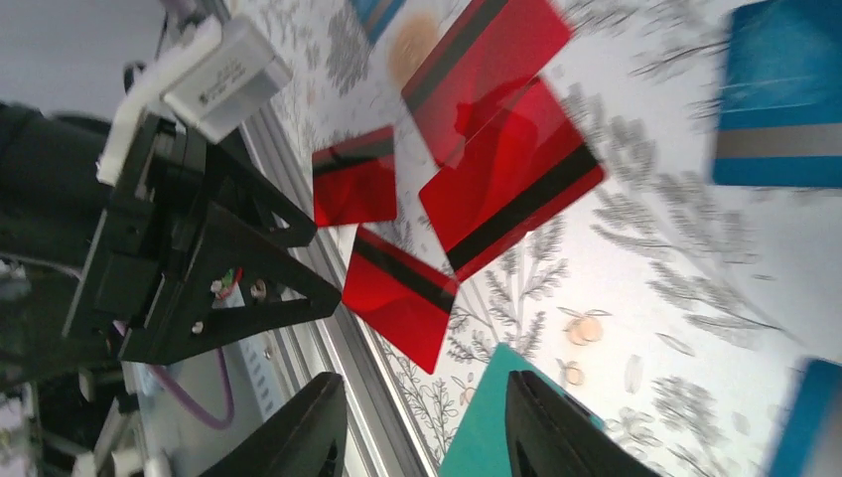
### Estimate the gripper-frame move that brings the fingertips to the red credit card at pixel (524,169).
It's 3.8 centimetres to the right, 2.2 centimetres up and 10.6 centimetres forward.

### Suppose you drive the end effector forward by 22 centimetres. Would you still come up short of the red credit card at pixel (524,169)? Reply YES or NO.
NO

